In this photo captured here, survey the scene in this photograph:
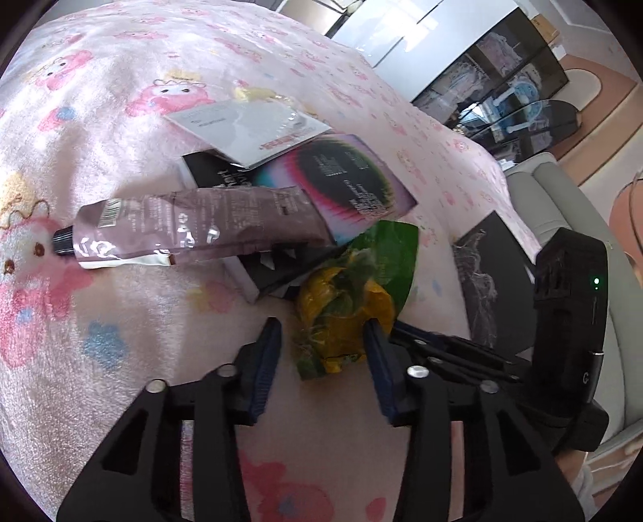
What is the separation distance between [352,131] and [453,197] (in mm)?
342

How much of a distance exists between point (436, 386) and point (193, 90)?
26.4cm

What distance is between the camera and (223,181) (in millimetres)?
133

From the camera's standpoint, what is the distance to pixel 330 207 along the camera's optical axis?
0.162 meters

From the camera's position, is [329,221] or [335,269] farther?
[329,221]

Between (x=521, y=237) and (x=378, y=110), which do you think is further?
(x=521, y=237)

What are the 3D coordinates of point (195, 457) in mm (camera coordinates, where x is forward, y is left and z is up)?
(40, 30, -47)

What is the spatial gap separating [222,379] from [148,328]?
4.2 centimetres

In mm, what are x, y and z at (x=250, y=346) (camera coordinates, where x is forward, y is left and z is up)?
(93, 28, -34)

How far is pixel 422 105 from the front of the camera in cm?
155.3

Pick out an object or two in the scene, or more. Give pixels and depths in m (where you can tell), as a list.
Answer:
- black-and-white box (257,277): 0.113 m
- pink cartoon-print blanket (121,313): 0.076 m
- crumpled green-and-yellow plastic wrapper (346,305): 0.109 m
- black cap (64,241)
- pale grey sleeved card (245,125): 0.164 m

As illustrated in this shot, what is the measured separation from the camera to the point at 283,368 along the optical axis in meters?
0.111

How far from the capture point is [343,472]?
90 mm

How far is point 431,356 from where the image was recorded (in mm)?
105

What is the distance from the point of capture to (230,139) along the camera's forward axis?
0.144m

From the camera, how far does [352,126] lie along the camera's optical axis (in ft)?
1.155

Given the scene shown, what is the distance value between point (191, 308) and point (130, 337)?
33 millimetres

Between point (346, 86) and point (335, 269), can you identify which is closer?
point (335, 269)
